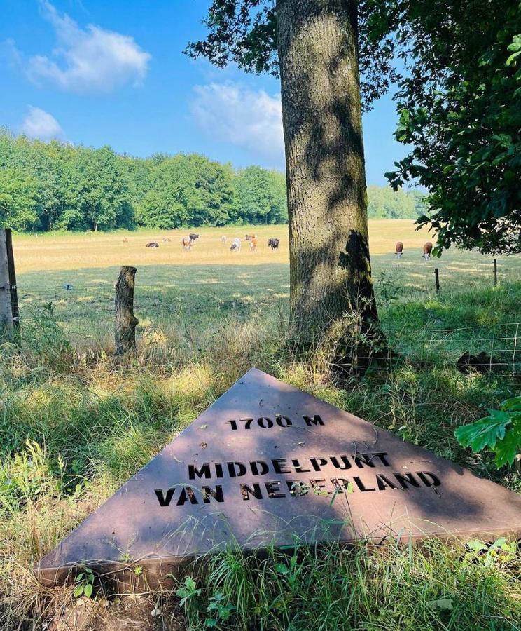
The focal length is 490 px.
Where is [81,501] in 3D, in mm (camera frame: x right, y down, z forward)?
(-1048, 1089, 2850)

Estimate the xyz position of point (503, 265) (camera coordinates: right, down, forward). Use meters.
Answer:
(12.51, -2.58, 25.09)

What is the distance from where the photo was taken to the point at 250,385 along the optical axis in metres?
3.55

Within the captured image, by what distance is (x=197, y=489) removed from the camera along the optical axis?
2506 mm

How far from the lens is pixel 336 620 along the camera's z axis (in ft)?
6.29

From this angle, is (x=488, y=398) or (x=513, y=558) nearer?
(x=513, y=558)

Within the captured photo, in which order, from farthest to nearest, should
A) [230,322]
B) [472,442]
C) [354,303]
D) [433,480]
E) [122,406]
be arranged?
[230,322], [354,303], [122,406], [433,480], [472,442]

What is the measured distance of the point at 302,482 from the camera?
259 centimetres

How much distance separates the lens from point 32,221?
2815 inches

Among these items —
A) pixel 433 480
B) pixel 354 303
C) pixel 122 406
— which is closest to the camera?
pixel 433 480

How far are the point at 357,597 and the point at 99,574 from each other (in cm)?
109

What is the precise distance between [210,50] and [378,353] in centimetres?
861

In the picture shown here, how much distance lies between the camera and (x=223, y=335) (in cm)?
541

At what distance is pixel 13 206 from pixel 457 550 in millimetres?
77447

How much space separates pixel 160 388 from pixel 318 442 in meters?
1.83

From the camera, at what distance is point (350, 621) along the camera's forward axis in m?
1.97

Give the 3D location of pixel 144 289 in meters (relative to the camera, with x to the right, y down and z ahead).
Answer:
(-4.23, -0.96, 17.77)

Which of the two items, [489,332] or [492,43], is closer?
[492,43]

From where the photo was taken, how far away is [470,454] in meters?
3.41

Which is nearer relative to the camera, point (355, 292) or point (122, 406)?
point (122, 406)

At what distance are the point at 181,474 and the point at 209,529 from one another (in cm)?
46

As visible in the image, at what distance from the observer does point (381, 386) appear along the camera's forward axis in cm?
438

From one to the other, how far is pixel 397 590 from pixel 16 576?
1673 millimetres
